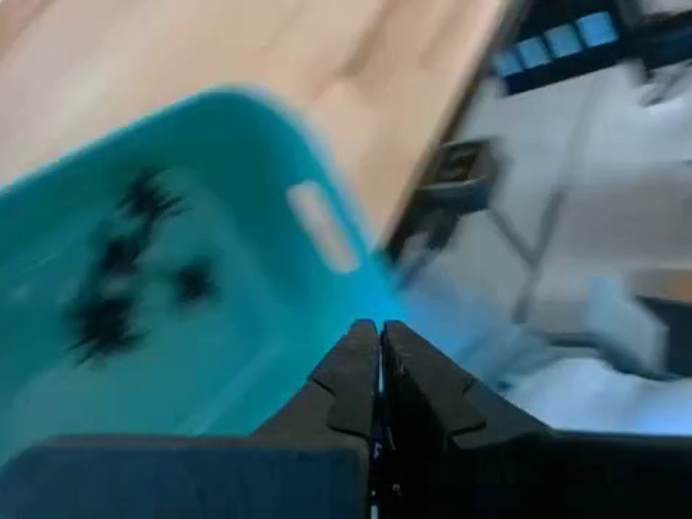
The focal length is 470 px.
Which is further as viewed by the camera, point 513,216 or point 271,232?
point 513,216

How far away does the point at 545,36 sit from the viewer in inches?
25.11

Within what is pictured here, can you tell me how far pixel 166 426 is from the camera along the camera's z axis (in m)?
0.217

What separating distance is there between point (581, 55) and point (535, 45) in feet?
0.205

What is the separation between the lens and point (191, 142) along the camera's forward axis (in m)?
0.194

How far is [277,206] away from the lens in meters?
0.218

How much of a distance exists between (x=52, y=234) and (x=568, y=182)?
2.532 m

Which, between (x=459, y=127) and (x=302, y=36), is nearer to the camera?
(x=302, y=36)

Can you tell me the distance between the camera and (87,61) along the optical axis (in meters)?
0.201

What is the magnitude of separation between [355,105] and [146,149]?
16.2 centimetres

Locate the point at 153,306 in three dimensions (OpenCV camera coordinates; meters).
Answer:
(-0.090, 0.022, 0.217)

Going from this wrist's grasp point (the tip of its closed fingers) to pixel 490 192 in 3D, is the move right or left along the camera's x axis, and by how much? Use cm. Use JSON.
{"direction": "right", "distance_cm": 8.5}

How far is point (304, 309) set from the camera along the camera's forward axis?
9.87 inches

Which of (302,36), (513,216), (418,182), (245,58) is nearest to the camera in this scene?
(245,58)

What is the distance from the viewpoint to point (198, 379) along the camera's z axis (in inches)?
9.06

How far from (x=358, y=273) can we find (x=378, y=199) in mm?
119

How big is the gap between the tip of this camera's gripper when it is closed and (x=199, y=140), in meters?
0.129

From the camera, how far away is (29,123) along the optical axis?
18.7 cm

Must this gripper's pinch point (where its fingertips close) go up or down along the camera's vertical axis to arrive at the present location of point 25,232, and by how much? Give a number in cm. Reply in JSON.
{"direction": "up", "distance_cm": 3.0}

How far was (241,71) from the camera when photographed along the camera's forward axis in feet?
0.822

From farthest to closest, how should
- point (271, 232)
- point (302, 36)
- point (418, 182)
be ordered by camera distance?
1. point (418, 182)
2. point (302, 36)
3. point (271, 232)

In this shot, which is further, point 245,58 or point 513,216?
point 513,216

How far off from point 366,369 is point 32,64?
0.198 metres

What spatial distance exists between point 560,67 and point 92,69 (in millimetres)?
650

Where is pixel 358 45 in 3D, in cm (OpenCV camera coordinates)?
(0.8, -14.1, 30.7)

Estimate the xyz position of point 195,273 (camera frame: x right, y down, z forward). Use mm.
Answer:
(-75, 7, 230)

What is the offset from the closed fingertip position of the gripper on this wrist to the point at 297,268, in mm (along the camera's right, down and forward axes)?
(-33, -15, 127)
